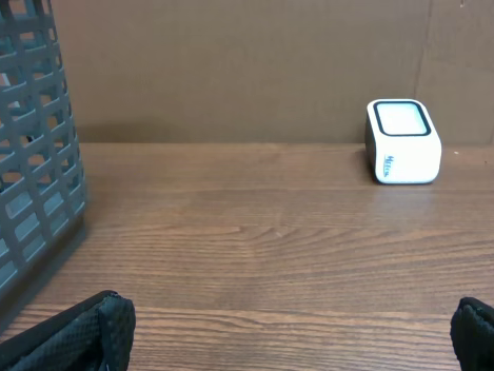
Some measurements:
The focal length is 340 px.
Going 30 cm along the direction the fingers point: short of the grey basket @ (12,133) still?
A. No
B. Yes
A.
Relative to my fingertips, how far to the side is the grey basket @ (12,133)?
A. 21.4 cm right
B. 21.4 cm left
B.
